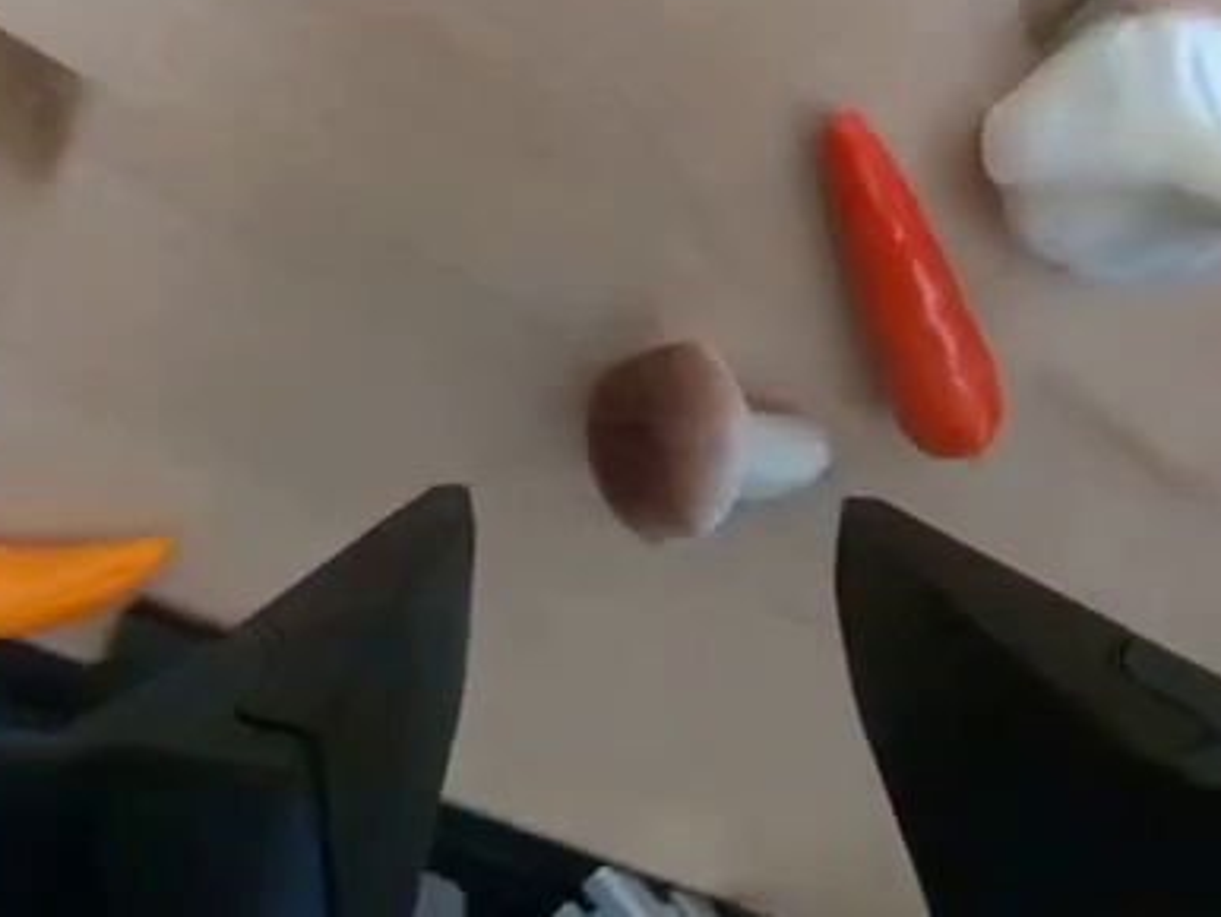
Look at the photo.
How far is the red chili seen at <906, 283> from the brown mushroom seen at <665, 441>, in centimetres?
3.9 cm
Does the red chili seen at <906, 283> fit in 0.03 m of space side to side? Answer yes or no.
yes
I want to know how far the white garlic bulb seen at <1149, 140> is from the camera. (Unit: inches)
4.8 in
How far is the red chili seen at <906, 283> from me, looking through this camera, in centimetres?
13.8 cm
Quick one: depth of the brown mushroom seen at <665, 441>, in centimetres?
13.4 cm
